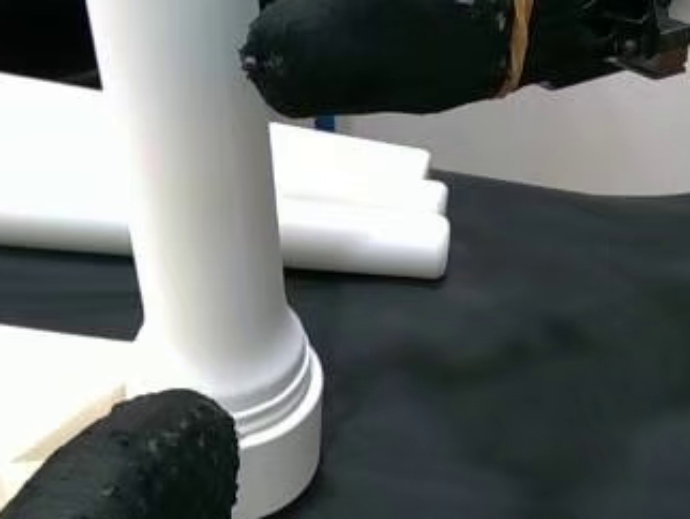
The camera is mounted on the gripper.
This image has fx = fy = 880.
Depth estimate for the surface at (648, 384), please. (Unit: cm) Spell it out.
thirty-three centimetres

Find the depth of the surface at (652, 241). (Unit: cm) Spell it out.
forty-two centimetres

What is the depth value of the surface at (161, 312) (cm)? Spell it out.
twenty-five centimetres

Depth-wise, which is further back, the surface at (412, 451) or the surface at (166, 288)?
the surface at (412, 451)

Is the surface at (339, 384) out past 21 centimetres from the camera? Yes or no?
yes

Range to the surface at (427, 215) (cm)? Spell it out.
forty centimetres

